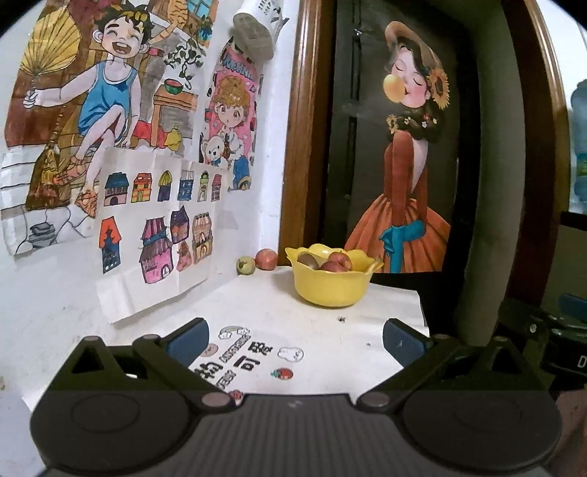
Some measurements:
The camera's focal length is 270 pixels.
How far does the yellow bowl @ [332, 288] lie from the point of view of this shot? Roughly 54 cm.
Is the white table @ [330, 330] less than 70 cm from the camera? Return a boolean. True
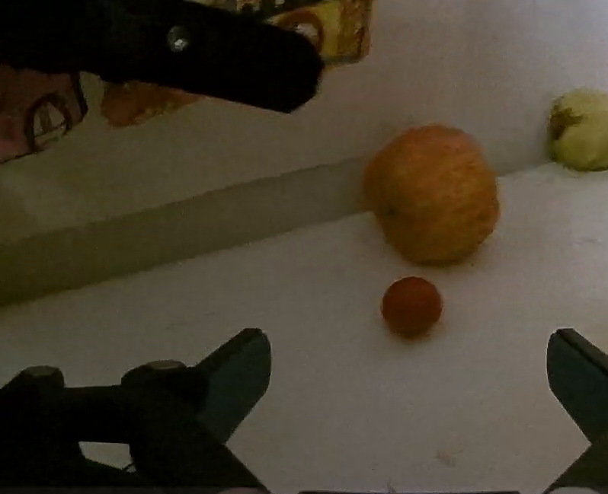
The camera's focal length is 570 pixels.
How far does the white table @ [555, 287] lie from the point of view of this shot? Roughly 25 cm.
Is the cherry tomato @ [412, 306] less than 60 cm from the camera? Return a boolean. True
